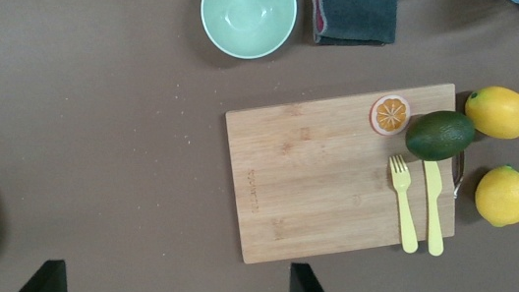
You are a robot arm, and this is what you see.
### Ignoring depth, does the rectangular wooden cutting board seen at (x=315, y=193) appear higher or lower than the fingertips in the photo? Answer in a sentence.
The rectangular wooden cutting board seen at (x=315, y=193) is higher in the photo.

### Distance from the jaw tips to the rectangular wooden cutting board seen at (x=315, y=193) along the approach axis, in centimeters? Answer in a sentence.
The along-axis distance from the fingertips to the rectangular wooden cutting board seen at (x=315, y=193) works out to 39.5 cm.

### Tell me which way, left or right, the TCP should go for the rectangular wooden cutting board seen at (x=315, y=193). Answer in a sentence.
With the gripper as reference, the rectangular wooden cutting board seen at (x=315, y=193) sits to the right.

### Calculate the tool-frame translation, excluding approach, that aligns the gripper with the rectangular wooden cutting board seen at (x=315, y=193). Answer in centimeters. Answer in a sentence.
It's 17.6 cm right and 7.6 cm down in the gripper's frame.

